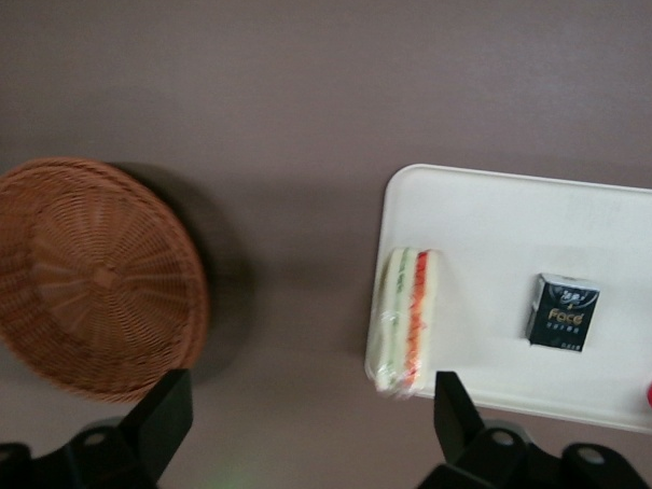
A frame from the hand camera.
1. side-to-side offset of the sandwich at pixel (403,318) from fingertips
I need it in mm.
Approximately 69 mm to the right.
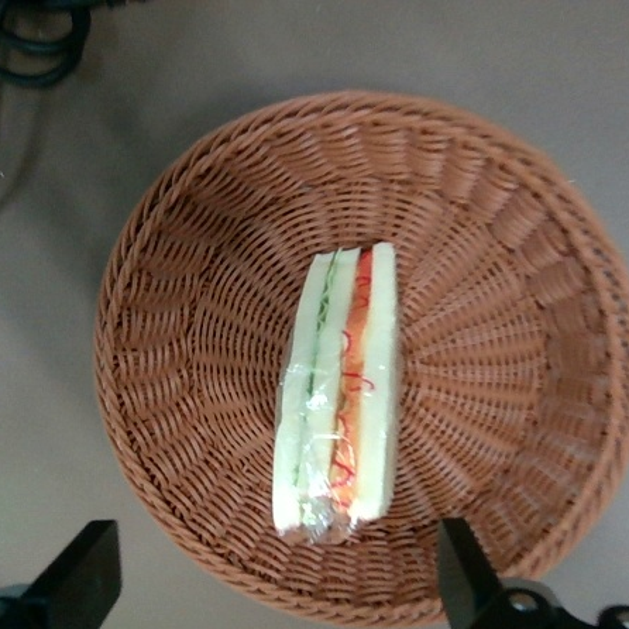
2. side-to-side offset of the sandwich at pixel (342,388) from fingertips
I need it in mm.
Approximately 10 mm to the right.
